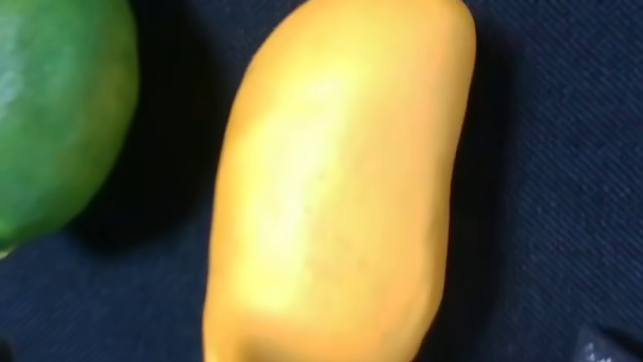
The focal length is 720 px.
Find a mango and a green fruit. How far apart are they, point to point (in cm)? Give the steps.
Mango: pixel (337, 200), depth ≈ 16.5 cm
Green fruit: pixel (5, 80), depth ≈ 17.2 cm
Gap in the image plane ≈ 8.3 cm
Depth gap = 17.2 − 16.5 = 0.7 cm
Total distance = √(gap in the image plane² + depth gap²) = √(8.3² + 0.7²) = 8.3 cm
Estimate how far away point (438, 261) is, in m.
0.173
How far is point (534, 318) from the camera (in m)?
0.216
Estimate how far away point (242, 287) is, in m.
0.171
